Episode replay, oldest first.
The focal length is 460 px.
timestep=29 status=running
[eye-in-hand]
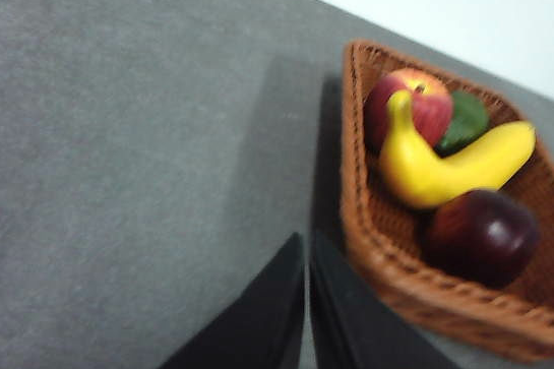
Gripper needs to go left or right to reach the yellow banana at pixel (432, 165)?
right
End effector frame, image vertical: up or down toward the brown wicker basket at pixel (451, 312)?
down
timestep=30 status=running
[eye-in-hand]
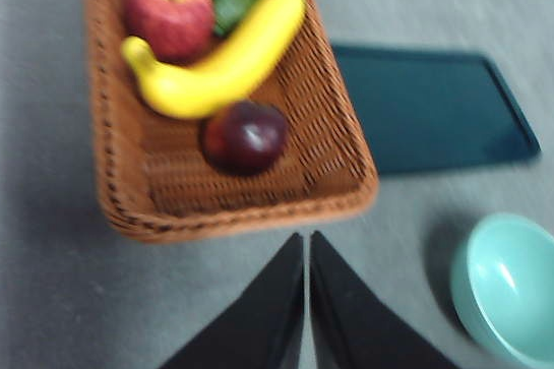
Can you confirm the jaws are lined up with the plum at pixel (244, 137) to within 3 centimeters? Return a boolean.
false
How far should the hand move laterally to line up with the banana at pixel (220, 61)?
left 7.2 centimeters
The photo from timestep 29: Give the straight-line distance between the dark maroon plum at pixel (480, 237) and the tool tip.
about 18.8 centimeters
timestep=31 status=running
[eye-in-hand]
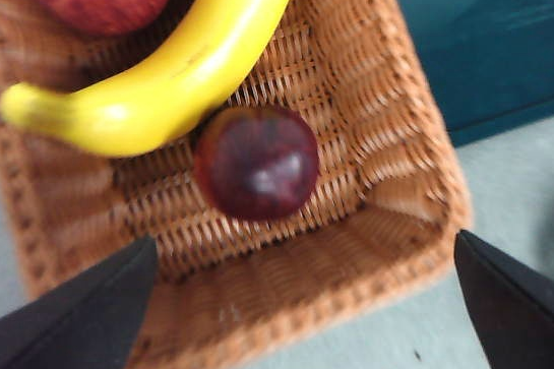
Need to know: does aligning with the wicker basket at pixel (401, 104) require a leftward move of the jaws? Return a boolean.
false
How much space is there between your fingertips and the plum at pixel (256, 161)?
about 8.5 centimeters
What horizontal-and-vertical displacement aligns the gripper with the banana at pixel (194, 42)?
left 5.7 centimeters, up 3.4 centimeters
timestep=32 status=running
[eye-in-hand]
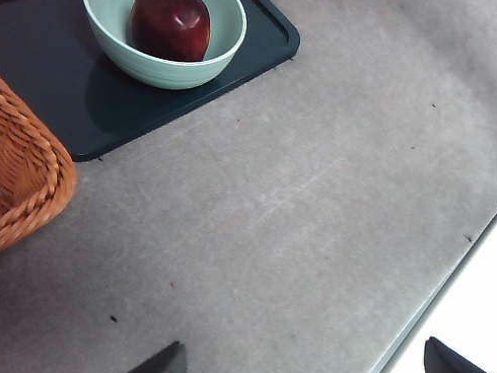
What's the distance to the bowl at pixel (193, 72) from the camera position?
about 34.6 centimeters
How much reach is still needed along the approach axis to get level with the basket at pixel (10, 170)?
about 17.9 centimeters
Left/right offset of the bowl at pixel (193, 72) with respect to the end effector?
left 8.6 centimeters
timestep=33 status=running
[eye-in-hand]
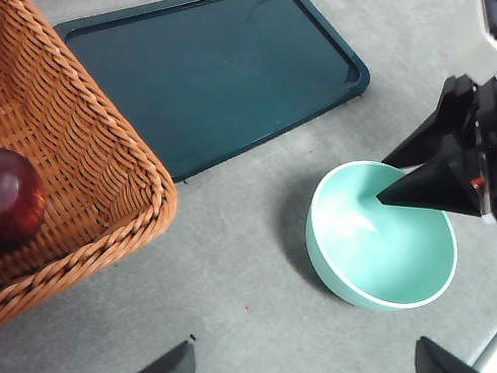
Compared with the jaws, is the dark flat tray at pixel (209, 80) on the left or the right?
left
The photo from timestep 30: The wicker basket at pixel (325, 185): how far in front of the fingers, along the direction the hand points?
about 23.4 centimeters
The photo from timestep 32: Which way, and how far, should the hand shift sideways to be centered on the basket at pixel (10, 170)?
left 18.4 centimeters
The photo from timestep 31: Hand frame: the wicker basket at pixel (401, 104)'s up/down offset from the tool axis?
up 0.3 centimeters
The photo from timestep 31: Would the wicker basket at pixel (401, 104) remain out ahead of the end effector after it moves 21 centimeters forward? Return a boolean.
false
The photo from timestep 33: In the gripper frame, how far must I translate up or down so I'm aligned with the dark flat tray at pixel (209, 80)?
up 6.2 centimeters
